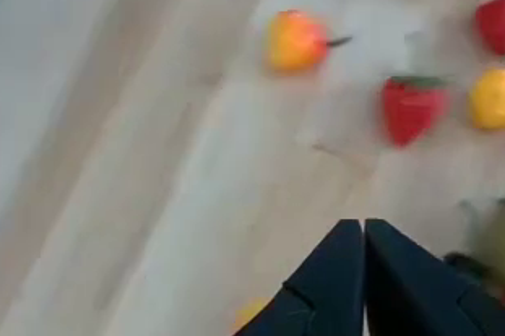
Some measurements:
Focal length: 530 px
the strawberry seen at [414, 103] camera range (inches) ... 9.9
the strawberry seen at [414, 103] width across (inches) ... 1.2
